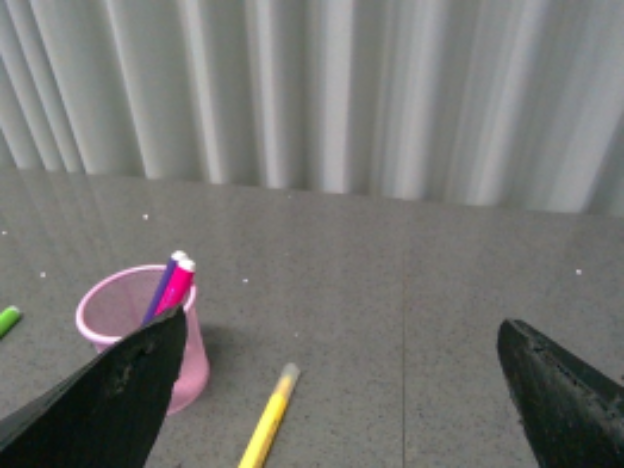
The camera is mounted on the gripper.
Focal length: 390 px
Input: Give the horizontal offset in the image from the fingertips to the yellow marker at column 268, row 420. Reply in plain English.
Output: Lining my fingers up with the yellow marker at column 268, row 420 takes a sideways move of 43 mm to the left.
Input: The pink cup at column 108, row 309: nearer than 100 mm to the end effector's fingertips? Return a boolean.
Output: False
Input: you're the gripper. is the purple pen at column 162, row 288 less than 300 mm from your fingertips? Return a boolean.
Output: True
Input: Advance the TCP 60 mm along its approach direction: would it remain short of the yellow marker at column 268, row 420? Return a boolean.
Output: True
